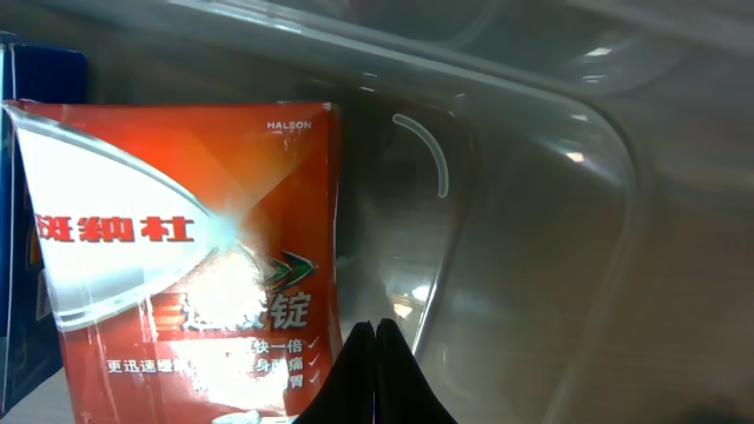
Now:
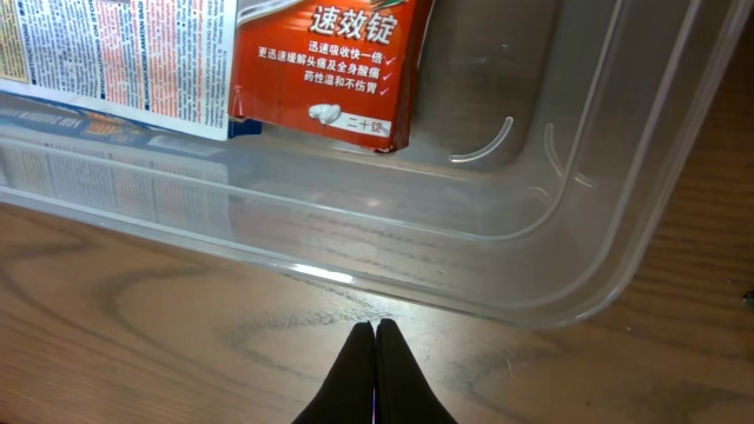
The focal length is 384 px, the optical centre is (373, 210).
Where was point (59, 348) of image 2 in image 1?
out of view
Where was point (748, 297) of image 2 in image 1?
out of view
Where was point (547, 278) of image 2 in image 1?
out of view
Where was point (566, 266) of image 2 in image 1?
out of view
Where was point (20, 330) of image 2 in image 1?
out of view
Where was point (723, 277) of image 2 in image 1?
out of view
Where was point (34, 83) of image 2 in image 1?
out of view
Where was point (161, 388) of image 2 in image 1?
out of view
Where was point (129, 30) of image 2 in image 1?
out of view
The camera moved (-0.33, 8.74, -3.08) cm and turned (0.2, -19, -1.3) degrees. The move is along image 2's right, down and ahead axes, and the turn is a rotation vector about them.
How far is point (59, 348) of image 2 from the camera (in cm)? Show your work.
In image 1: out of view, so can't triangulate
Depth by eye: about 27.8 cm
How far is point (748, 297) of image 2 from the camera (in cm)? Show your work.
In image 1: out of view, so can't triangulate
Depth by eye: about 15.9 cm
